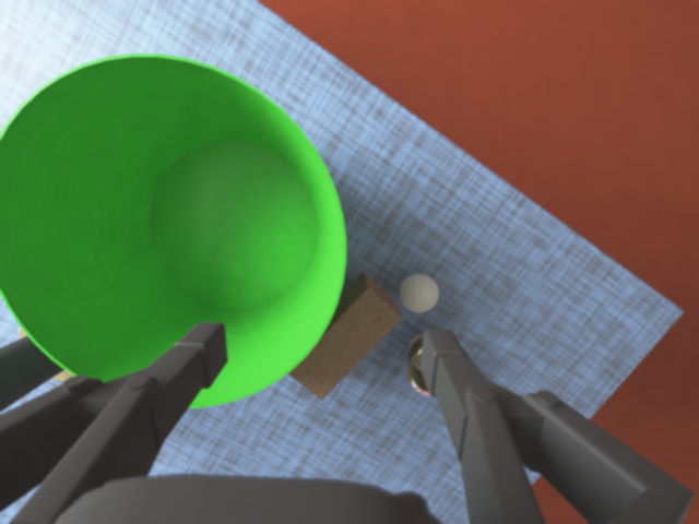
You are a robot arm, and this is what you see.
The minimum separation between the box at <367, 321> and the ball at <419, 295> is 7 millimeters.
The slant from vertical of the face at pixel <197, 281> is 90°.
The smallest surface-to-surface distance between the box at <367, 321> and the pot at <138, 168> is 28 millimeters.
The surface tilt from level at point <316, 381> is 0°.
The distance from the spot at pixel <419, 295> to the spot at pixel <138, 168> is 283 millimeters.
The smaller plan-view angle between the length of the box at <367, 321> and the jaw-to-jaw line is 49°.
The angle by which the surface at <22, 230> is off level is 81°.
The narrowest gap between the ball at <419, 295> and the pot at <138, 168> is 87 millimeters.
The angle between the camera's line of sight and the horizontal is 78°.
